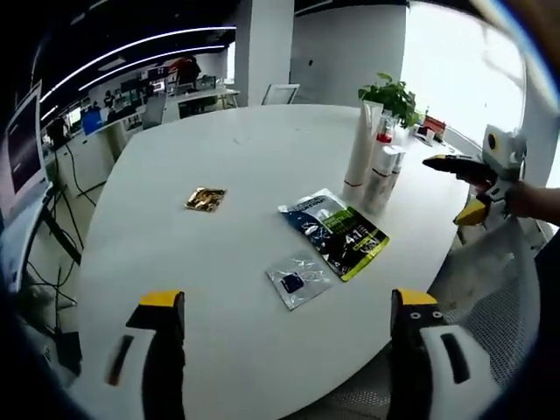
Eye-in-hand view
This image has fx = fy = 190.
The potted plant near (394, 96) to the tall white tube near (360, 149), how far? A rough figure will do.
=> 0.83 meters
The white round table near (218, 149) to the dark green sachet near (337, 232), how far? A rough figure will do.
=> 0.41 meters
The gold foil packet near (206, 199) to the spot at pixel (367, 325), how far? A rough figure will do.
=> 0.32 meters
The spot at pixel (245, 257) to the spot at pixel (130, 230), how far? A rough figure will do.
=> 0.23 meters
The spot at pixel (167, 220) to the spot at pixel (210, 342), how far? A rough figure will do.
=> 0.22 meters
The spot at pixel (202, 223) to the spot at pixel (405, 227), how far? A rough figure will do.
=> 0.36 meters
